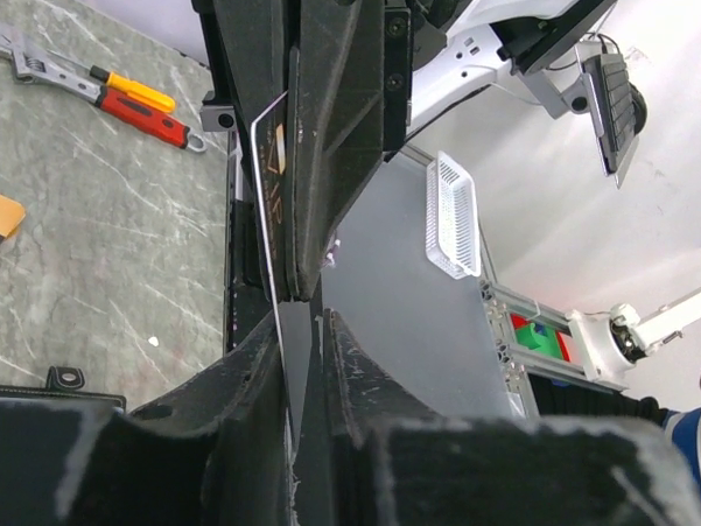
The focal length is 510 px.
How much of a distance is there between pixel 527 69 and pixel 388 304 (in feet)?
1.217

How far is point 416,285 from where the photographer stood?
0.801 m

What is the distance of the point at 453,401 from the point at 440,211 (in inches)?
13.25

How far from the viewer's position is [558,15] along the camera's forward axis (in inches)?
16.61

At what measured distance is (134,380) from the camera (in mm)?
437

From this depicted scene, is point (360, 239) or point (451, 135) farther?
point (451, 135)

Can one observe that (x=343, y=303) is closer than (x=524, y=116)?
Yes

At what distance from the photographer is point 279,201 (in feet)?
0.412

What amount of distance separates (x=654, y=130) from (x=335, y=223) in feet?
4.856

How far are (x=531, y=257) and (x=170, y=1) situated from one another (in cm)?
155.2

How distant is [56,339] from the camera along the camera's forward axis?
1.344ft

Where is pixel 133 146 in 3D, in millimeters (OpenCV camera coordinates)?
(-246, -132, 558)

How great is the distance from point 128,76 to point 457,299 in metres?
0.598

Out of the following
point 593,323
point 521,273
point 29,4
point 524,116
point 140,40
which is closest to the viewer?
point 29,4

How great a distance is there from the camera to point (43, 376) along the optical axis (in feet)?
1.286

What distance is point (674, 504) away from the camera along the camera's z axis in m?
0.031

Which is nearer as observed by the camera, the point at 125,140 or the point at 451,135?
the point at 125,140

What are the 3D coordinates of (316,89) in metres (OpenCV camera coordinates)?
(-0.009, -0.044, 0.127)

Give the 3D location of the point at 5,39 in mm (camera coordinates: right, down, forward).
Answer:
(-354, -230, 495)

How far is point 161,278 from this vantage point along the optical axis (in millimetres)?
504

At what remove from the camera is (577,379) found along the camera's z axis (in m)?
0.990

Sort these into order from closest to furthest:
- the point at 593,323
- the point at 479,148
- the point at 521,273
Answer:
the point at 593,323 < the point at 479,148 < the point at 521,273

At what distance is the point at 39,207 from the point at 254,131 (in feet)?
1.386
